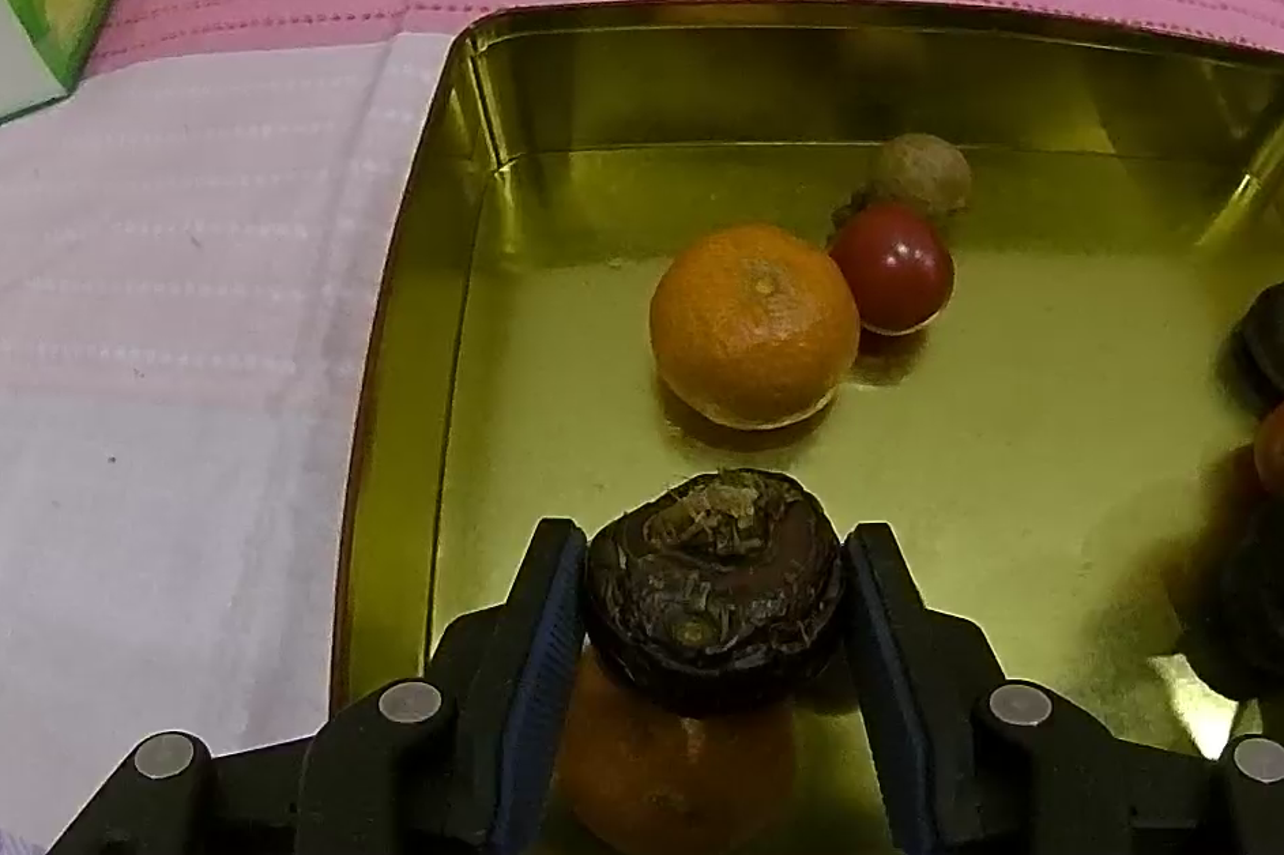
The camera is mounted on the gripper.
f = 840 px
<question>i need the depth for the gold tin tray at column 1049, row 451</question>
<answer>17.6 cm</answer>
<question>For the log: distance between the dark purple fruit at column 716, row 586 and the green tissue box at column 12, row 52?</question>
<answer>30.5 cm</answer>
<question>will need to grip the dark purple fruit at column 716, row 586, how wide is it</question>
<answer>3.6 cm</answer>
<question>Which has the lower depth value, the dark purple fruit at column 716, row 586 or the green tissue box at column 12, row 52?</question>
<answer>The dark purple fruit</answer>
